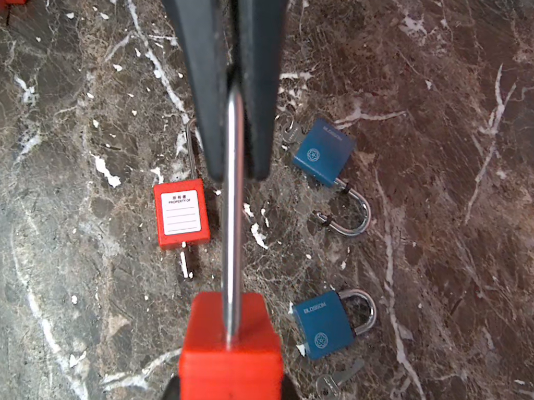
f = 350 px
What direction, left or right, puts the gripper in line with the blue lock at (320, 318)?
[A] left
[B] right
[B] right

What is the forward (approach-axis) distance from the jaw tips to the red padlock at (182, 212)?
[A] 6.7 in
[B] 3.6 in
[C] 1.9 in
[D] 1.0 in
[A] 6.7 in

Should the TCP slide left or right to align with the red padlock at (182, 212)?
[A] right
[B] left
[B] left

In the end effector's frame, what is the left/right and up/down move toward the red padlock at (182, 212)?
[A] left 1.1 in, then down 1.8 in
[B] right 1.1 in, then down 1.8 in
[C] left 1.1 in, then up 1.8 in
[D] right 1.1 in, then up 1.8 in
[A] left 1.1 in, then down 1.8 in

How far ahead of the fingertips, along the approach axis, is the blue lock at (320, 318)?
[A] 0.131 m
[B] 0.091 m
[A] 0.131 m

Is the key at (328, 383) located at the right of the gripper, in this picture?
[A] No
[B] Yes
[B] Yes

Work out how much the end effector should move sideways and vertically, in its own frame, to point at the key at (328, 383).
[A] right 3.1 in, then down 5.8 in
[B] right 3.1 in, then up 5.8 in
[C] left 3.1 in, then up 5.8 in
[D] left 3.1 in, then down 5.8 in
[A] right 3.1 in, then down 5.8 in

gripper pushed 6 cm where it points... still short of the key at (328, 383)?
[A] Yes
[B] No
[A] Yes

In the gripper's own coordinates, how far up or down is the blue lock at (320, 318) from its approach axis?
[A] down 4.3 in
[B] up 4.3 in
[A] down 4.3 in

